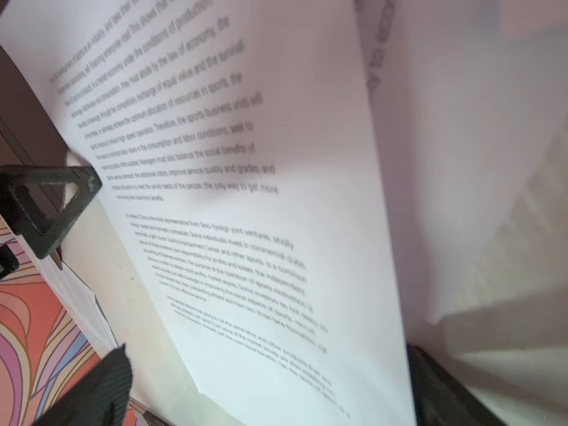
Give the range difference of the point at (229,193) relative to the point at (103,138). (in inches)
roughly -1.5 in
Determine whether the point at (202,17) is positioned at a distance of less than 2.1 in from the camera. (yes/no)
no
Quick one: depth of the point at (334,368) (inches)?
roughly 5.3 in
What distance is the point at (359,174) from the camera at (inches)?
roughly 3.2 in
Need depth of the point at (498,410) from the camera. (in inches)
roughly 3.7 in
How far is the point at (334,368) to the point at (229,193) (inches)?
roughly 3.3 in
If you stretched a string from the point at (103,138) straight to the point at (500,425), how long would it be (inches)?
roughly 7.2 in
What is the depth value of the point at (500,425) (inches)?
roughly 2.7 in
